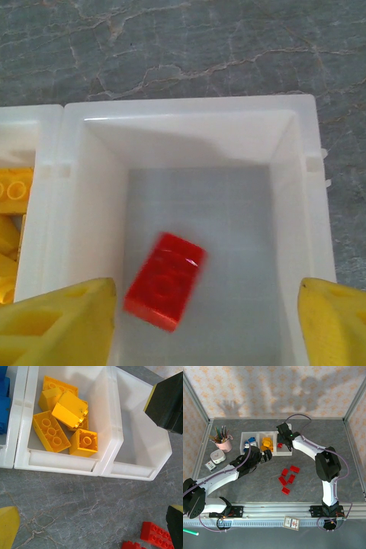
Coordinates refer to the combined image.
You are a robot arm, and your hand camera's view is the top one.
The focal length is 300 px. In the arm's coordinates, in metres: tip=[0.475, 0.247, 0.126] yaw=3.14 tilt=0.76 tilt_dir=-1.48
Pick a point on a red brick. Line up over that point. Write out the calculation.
Red brick: at (166, 281)
Going straight down, the gripper lands at: (221, 282)
Offset right in the image: about -0.028 m
Offset up in the image: about 0.002 m
Image right, in the arm's axes = (cos(yaw), sin(yaw)) = (cos(3.14), sin(3.14)) = (-1.000, 0.002)
Image up, in the arm's axes = (-sin(yaw), cos(yaw)) = (-0.002, -1.000)
Move = offset right * image right + offset up * image up = -0.028 * (-1.000, 0.002) + 0.002 * (-0.002, -1.000) = (0.028, -0.002) m
Goal = tip + move = (0.475, 0.247) + (0.028, -0.002) = (0.503, 0.245) m
Distance to move = sqrt(0.028^2 + (-0.002)^2) = 0.028 m
Already lined up (within 0.02 m)? 0.028 >= 0.02, so no
